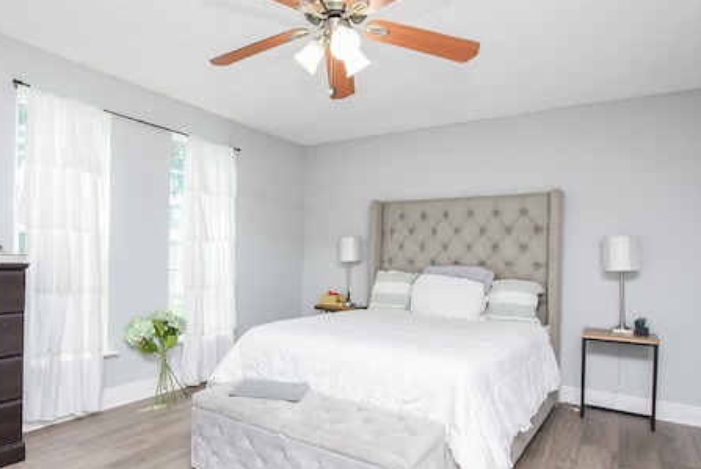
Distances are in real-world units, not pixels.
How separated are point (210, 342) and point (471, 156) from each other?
3038 mm

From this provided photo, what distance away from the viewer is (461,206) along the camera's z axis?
4480 mm

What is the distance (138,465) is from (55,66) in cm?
268

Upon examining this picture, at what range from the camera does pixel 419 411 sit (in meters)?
2.14

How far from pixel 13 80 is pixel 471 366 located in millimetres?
3228

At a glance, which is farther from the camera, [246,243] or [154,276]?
[246,243]

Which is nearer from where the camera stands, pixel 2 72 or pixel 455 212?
pixel 2 72

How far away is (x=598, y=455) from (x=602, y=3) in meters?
2.59

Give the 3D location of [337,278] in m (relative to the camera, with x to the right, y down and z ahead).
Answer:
(-0.16, 0.52, 5.25)

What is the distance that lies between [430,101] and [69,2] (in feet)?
8.88

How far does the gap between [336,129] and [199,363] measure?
271cm

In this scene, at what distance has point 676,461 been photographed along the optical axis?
2.92 meters

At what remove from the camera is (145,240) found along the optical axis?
3.62 metres

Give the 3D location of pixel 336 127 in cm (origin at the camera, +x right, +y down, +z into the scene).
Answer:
(-17, -109, 481)

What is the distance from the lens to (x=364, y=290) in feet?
16.6

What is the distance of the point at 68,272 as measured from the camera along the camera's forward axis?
294cm

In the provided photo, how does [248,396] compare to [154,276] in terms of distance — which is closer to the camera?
[248,396]

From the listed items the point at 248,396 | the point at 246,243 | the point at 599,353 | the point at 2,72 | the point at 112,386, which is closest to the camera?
the point at 248,396

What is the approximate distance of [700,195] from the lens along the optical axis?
374cm

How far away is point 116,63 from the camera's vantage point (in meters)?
3.15

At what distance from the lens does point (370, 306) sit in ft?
14.4

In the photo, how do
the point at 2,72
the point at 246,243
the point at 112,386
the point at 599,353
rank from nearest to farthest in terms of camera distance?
1. the point at 2,72
2. the point at 112,386
3. the point at 599,353
4. the point at 246,243

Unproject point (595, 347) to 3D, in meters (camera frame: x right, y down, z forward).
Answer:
(2.01, 0.95, 3.99)
